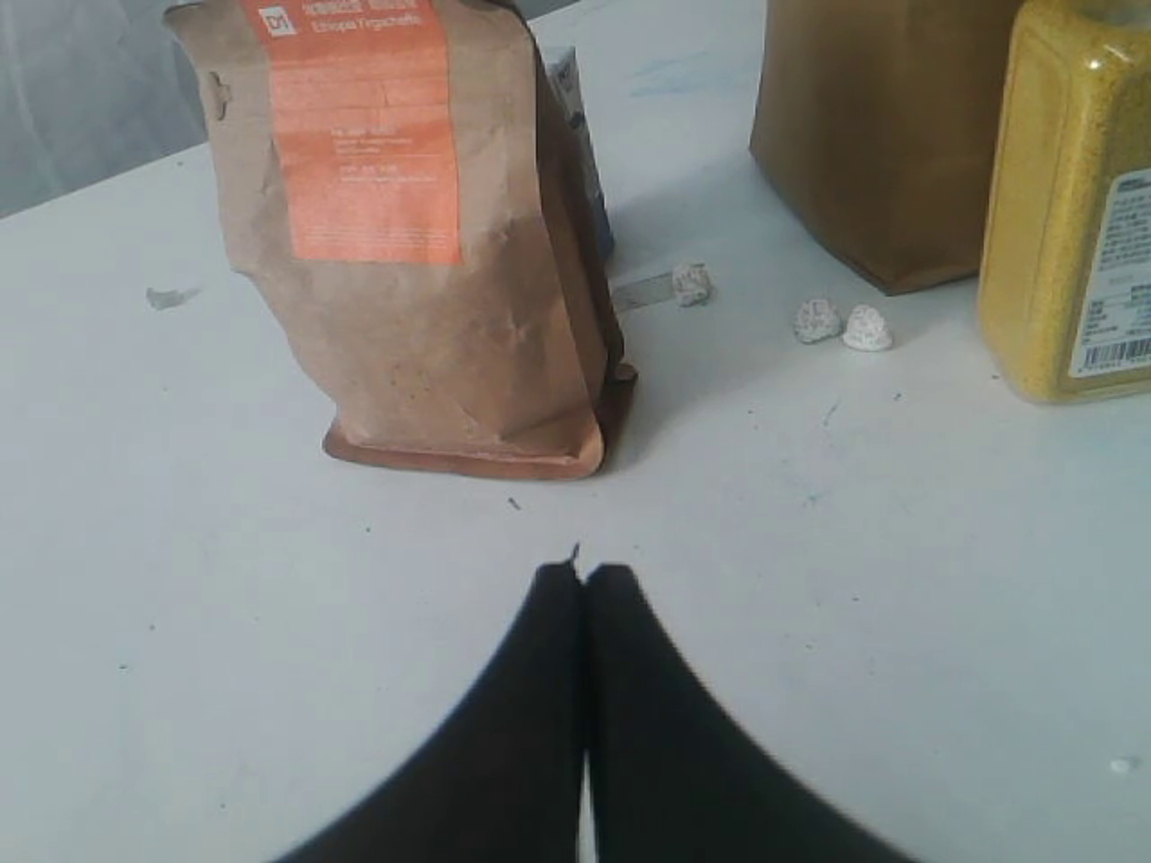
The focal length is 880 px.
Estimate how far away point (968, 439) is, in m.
0.306
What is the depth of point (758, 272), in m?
0.408
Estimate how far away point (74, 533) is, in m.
0.359
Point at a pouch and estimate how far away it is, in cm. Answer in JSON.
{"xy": [416, 236], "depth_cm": 27.3}
